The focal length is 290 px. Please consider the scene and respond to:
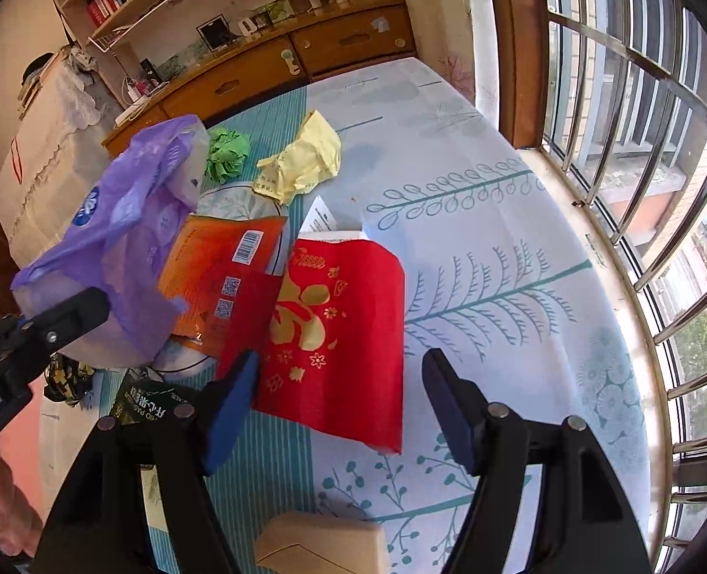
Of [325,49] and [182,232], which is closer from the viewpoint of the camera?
[182,232]

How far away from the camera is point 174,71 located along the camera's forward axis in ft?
2.98

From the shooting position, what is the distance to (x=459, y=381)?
0.09m

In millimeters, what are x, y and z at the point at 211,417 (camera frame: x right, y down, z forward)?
(-41, 39, 71)

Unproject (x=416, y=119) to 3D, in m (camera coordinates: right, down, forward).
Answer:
(0.060, -0.156, 0.234)

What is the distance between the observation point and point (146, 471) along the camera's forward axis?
0.13 metres

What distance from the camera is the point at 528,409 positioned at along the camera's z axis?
10.9cm

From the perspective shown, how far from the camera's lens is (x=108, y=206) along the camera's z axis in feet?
0.33

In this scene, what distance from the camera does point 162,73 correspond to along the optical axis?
2.870 ft

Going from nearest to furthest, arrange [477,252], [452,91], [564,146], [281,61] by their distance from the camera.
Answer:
[477,252], [452,91], [564,146], [281,61]

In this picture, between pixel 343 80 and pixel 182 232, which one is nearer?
pixel 182 232

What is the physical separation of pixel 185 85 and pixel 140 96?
34.6cm

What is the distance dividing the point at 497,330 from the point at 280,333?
0.10 m

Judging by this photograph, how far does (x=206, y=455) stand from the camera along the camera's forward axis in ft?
0.20

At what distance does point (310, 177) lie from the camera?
198mm

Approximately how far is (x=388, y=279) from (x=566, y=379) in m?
0.10

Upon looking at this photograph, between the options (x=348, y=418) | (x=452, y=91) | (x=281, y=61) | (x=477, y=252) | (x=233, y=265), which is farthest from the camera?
(x=281, y=61)

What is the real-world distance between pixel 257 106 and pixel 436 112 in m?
0.28

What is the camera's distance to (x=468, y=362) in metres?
0.13

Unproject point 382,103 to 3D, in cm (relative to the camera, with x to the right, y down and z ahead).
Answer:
(3.2, -19.5, 26.4)

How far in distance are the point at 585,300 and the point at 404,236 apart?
117 millimetres

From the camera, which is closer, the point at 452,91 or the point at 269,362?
the point at 269,362

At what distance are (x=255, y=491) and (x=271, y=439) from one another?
3.4 centimetres
